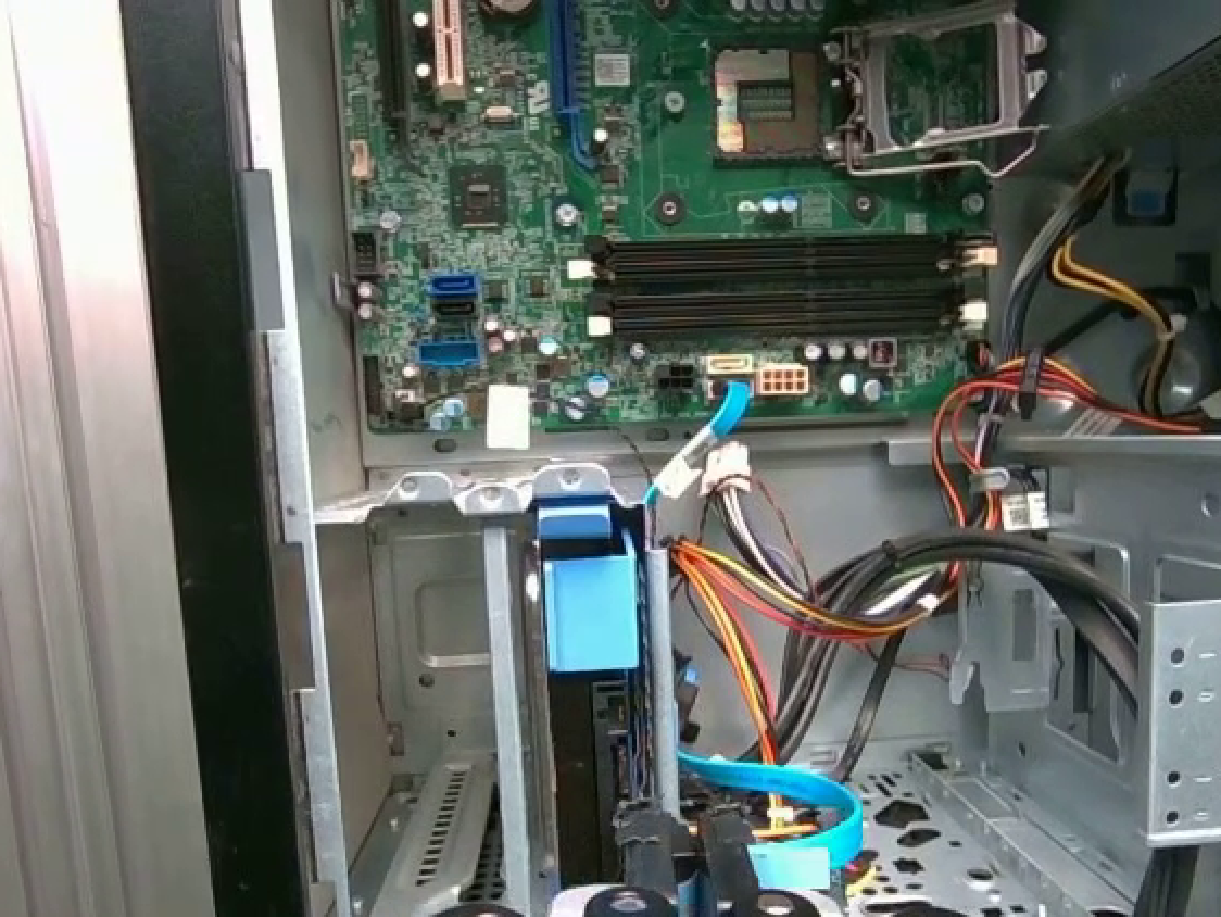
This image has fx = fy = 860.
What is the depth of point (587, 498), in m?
0.203
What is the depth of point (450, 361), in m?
0.332
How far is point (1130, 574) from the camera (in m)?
0.267
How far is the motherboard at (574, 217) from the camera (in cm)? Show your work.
Actual size: about 25.1 cm
Edge pixels: (348, 217), (985, 217)
Apparent size = 985 - 348 = 637 px
Distance = focal length * actual size / apparent size = 860 * 25.1 / 637 = 33.9 cm
